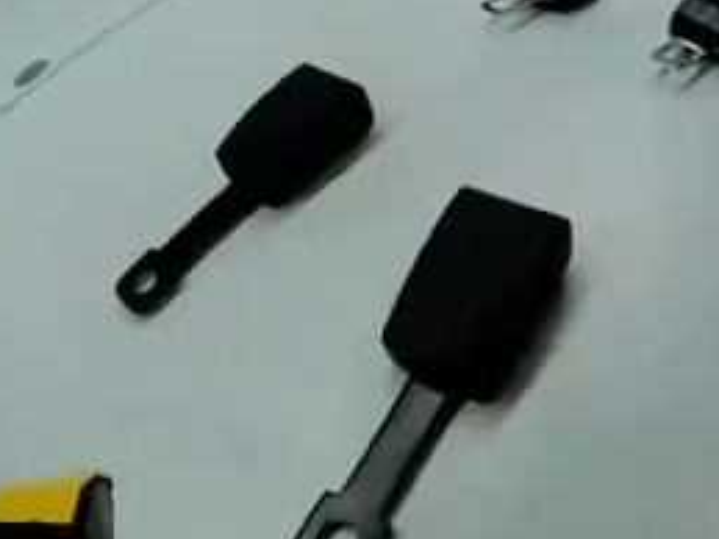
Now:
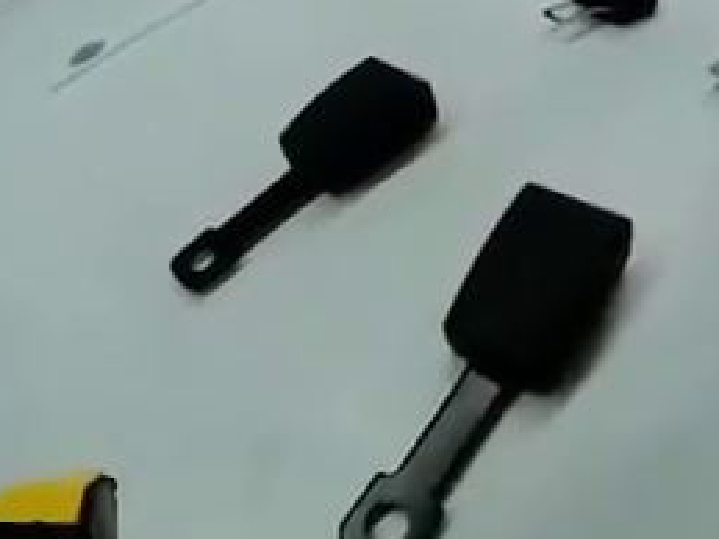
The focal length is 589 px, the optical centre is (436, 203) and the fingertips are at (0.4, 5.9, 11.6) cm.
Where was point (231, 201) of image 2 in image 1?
[172, 221]
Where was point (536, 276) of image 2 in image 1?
[475, 283]
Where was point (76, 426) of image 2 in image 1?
[32, 444]
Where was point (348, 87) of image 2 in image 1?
[282, 96]
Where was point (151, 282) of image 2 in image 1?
[96, 305]
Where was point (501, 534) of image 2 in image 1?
out of view
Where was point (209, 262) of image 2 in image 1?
[152, 284]
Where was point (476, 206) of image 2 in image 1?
[412, 212]
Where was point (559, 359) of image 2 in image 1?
[502, 366]
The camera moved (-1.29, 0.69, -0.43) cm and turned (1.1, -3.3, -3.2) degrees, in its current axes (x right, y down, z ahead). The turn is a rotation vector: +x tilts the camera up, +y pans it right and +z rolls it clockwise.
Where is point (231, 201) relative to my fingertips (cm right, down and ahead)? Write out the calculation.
Same point in image 1: (172, 221)
Lens distortion: too large to triangulate
Depth ≈ 29.6 cm
Right of the camera ≈ -10.8 cm
Down from the camera ≈ -0.1 cm
From the fingertips = (right, down, depth) − fingertips = (-10.8, -0.1, 29.6) − (0.4, 5.9, 11.6) = (-11.2, -6.0, 18.0) cm
Between the fingers? no
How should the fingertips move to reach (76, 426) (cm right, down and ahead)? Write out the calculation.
Same point in image 1: (32, 444)
Lens distortion: too large to triangulate
Depth ≈ 21.3 cm
Right of the camera ≈ -16.1 cm
Down from the camera ≈ 9.9 cm
From the fingertips = (right, down, depth) − fingertips = (-16.1, 9.9, 21.3) − (0.4, 5.9, 11.6) = (-16.5, 4.0, 9.7) cm
Between the fingers? no
